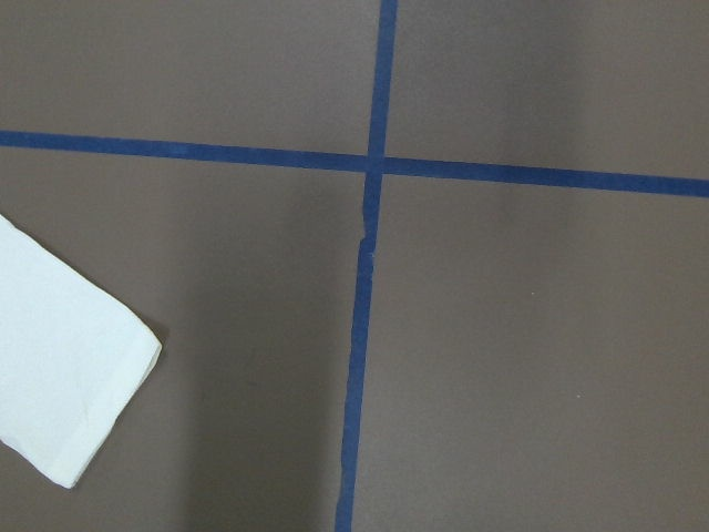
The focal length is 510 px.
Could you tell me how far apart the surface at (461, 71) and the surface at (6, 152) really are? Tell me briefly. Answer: Just about 0.288 m.
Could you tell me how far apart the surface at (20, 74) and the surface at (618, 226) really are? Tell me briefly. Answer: Just about 0.378 m.
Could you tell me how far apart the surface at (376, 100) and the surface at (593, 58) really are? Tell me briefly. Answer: Just about 0.127 m.
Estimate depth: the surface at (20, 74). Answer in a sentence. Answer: It's about 0.322 m away.
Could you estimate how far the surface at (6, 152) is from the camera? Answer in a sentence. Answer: It's 0.324 m away.
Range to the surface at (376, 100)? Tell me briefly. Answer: 0.306 m, roughly.
